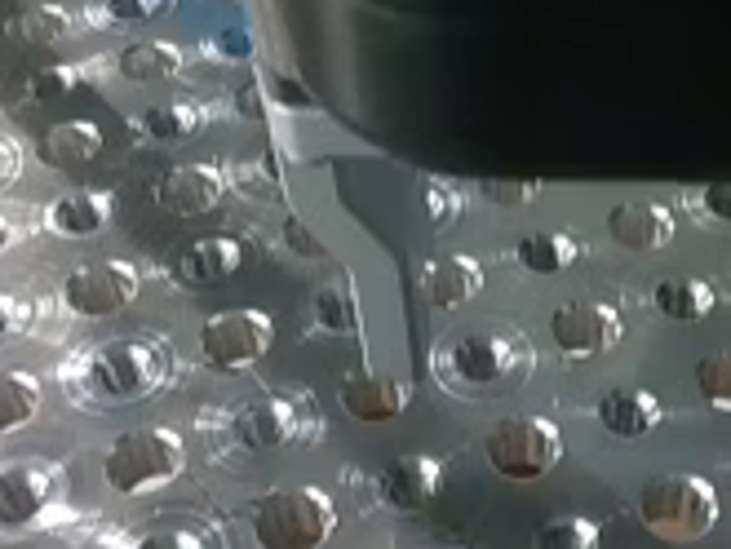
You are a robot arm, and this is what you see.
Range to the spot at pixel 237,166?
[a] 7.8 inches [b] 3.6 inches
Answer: [a]
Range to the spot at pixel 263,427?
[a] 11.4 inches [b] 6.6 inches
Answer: [b]
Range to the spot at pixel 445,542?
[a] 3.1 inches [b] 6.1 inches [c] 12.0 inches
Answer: [b]
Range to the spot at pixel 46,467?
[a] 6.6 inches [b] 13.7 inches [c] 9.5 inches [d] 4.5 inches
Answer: [a]
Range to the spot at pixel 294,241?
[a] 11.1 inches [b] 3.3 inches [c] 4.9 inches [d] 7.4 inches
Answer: [d]
